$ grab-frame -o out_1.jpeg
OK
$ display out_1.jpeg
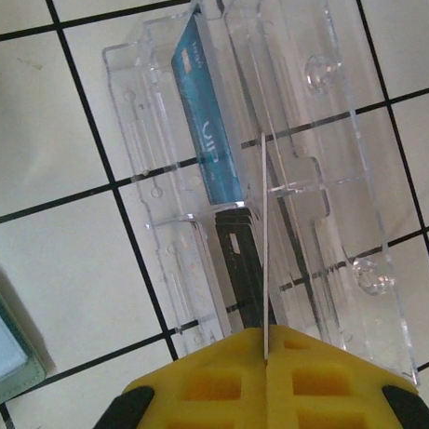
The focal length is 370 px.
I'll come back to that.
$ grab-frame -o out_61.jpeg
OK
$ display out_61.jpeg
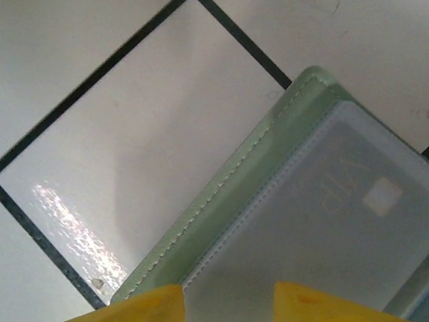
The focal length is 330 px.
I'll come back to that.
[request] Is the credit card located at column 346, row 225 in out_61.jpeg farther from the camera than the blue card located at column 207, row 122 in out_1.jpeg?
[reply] no
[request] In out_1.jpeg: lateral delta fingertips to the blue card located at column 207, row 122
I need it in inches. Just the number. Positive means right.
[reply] -1.0
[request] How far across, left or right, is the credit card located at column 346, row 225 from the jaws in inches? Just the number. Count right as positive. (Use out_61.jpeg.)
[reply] 1.5
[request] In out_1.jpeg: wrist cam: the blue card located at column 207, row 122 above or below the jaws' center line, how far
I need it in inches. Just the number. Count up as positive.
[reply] 1.2
